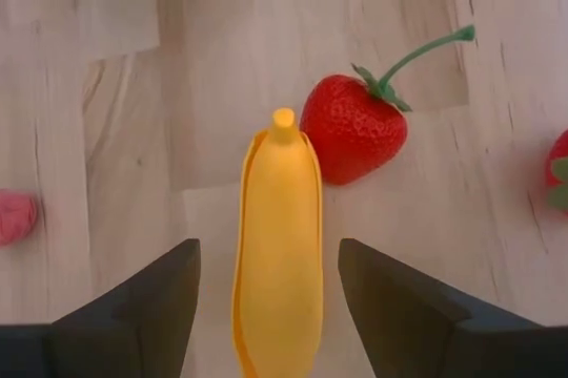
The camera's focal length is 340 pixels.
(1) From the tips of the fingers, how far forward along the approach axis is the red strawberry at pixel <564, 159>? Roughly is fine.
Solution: The approach-axis offset between the TCP and the red strawberry at pixel <564, 159> is 16 mm.
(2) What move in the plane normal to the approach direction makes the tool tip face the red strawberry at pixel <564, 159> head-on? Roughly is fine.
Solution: Relative to where the gripper currently aims, the red strawberry at pixel <564, 159> lies 100 mm right and 26 mm up.
